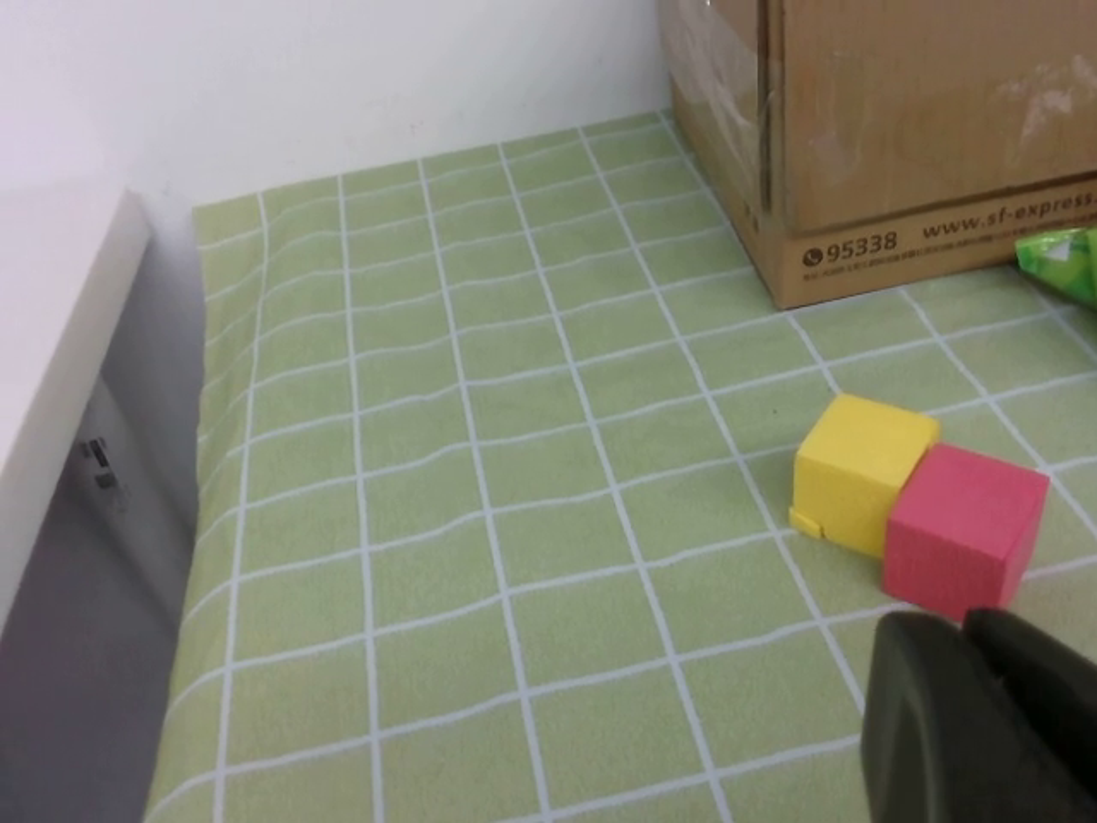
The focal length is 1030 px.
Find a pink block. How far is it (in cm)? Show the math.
Location: (969, 510)
Edges: (891, 511), (1029, 557)
Span in the image = sqrt((1029 - 891)**2 + (557 - 511)**2) = 145 px
Physical span ~ 4.4 cm
Depth = focal length * physical span / span in the image = 1030 * 4.4 / 145 = 31.3 cm
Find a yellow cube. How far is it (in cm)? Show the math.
Location: (863, 450)
Edges: (824, 536), (887, 405)
Span in the image = sqrt((887 - 824)**2 + (536 - 405)**2) = 145 px
Physical span ~ 4.9 cm
Depth = focal length * physical span / span in the image = 1030 * 4.9 / 145 = 34.8 cm
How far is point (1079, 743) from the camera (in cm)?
8.7
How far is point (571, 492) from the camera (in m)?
0.394
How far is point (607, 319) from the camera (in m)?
0.479
